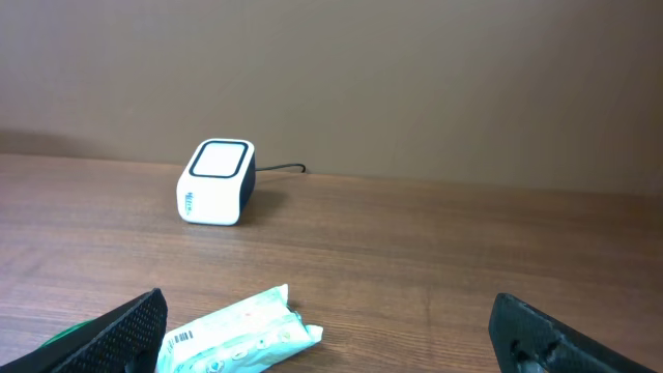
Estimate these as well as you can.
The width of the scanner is 102 mm.
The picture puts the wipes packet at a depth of 266 mm.
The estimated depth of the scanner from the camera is 453 mm.
